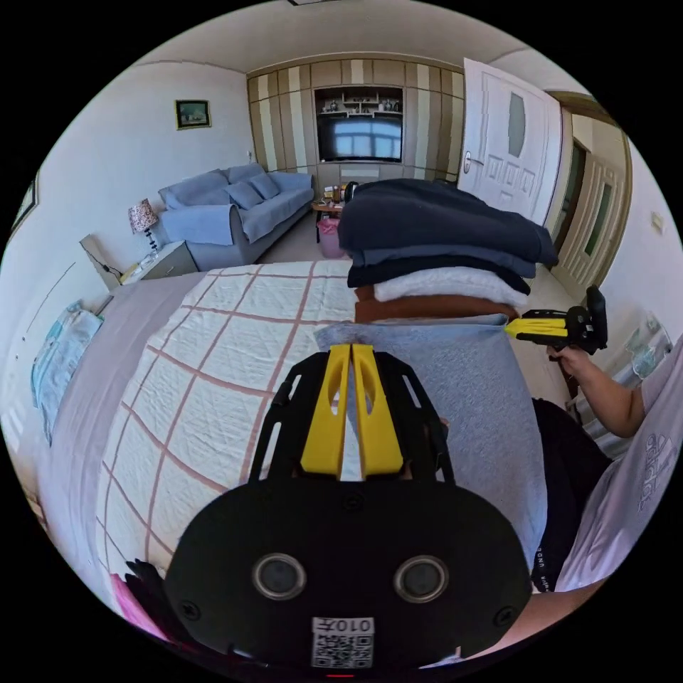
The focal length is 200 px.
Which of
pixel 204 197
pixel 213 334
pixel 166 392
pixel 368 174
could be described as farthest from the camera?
pixel 368 174

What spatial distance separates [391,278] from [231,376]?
1.097 ft

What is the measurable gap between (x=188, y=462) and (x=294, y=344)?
30.0cm

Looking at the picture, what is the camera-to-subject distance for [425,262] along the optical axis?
0.687 ft

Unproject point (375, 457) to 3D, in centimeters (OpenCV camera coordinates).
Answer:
(1.1, 3.8, 6.4)

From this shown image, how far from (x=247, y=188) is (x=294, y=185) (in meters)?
0.869

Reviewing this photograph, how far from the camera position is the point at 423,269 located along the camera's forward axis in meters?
0.220

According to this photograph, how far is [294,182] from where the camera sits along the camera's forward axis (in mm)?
2458

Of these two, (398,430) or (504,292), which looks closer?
(398,430)

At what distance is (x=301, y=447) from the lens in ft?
0.221

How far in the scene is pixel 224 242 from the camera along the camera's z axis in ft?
4.534

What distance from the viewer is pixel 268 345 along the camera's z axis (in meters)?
0.394

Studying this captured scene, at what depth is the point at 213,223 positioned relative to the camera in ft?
4.049

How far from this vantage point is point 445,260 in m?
0.202

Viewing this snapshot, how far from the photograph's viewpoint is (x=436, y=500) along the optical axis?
1.73 inches

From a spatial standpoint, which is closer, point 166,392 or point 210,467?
point 210,467

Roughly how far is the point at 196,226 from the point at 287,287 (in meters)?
1.603

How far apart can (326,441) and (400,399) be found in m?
0.037

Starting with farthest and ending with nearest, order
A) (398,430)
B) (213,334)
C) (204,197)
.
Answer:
1. (204,197)
2. (213,334)
3. (398,430)

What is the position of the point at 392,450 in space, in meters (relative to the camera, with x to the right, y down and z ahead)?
(0.018, 0.037, 0.065)

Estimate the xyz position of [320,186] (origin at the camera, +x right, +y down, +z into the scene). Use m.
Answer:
(-0.394, -2.792, 2.767)

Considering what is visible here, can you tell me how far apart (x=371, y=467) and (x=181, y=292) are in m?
0.857

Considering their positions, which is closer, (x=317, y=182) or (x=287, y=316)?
(x=287, y=316)
